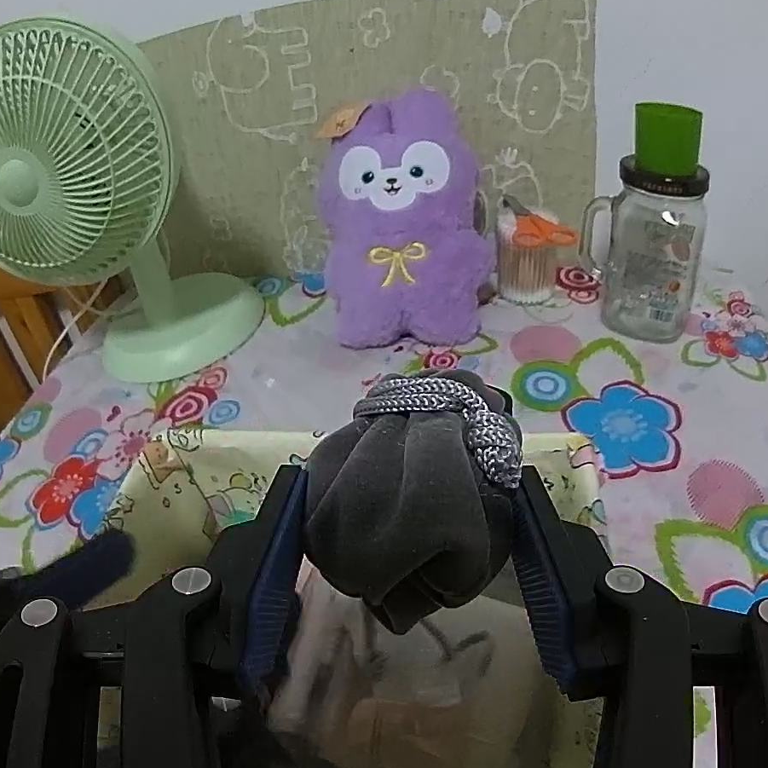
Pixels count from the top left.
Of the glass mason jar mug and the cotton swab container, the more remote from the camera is the cotton swab container.
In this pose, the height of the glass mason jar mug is 13.0 cm.
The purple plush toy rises 16.8 cm from the table.
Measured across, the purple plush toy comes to 11.9 cm.
